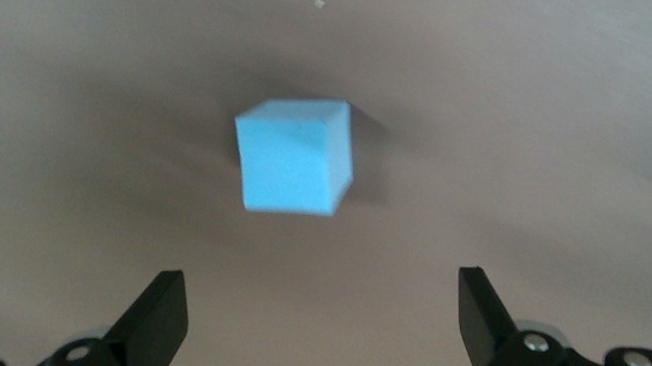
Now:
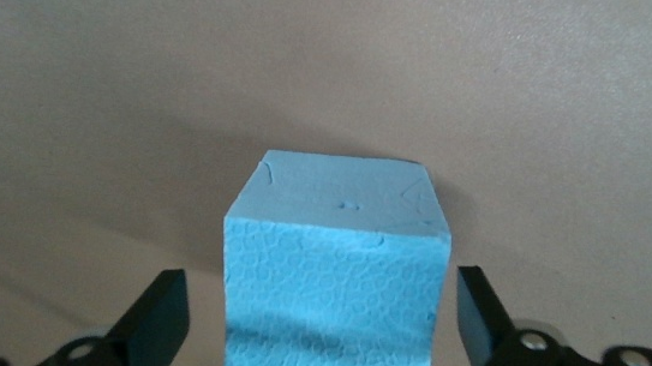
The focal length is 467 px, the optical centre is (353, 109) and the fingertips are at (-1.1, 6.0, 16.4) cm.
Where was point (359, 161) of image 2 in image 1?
[312, 101]
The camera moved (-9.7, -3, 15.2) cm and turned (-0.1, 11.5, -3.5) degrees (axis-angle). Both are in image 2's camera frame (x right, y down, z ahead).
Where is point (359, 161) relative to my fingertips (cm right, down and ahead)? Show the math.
Match in image 1: (312, 101)
Lens distortion: small
Without the rotation = (312, 101) rotated by (0.1, -11.5, 3.5) degrees = (215, 94)
Disparity in x = 215 - 359 = -144 px
Pixels from centre = 215 - 353 = -138 px
Depth = (focal length × move right - pixels from centre × move ahead) / disparity = (467 × (-9.7) - (-138) × 15.2) / (-144) = (-4529.9 - (-2097.6)) / (-144) = -2432.3 / (-144) = 16.9 cm
Right of the camera = (x - centre x) × depth / focal length = (359 - 353) × 16.9 / 467 = 0.2 cm
Down from the camera = (y - centre y) × depth / focal length = (161 - 109) × 16.9 / 467 = 1.9 cm
From the fingertips = (right, down, depth) - fingertips = (0.2, 1.9, 16.9) - (-1.1, 6.0, 16.4) = (1.3, -4.1, 0.5) cm
Is that point where the fingertips would close? no
